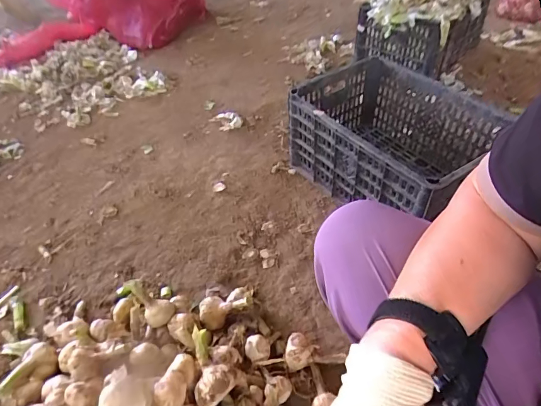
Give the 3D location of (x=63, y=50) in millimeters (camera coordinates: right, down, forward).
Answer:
(-814, -601, 1468)

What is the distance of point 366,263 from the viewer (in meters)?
0.367

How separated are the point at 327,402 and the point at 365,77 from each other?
0.795 metres

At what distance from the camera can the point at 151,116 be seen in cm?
119.3

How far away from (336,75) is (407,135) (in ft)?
0.817

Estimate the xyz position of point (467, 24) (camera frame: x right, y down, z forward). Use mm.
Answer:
(671, -607, 1272)

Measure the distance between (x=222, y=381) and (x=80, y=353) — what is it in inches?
10.52

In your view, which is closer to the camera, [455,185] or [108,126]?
[455,185]

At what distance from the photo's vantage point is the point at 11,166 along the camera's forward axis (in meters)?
1.053

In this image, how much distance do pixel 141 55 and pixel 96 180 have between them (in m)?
0.669

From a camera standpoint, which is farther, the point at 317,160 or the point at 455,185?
the point at 317,160

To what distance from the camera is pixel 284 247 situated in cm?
82.5

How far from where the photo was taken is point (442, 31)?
1096 mm

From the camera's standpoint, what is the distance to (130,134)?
114.7 cm

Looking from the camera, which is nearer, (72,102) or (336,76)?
(336,76)

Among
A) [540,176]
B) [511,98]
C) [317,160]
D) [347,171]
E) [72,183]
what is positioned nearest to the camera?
[540,176]

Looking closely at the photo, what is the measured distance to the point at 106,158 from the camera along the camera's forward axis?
1.063 m

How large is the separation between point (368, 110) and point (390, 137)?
0.321 ft

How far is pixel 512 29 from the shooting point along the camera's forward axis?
4.902 feet

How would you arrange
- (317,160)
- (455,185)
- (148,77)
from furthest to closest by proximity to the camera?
1. (148,77)
2. (317,160)
3. (455,185)

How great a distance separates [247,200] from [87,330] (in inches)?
17.58

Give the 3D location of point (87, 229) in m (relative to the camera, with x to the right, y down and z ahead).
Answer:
(-0.434, 0.064, 0.882)

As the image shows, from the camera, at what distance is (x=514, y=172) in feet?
0.938
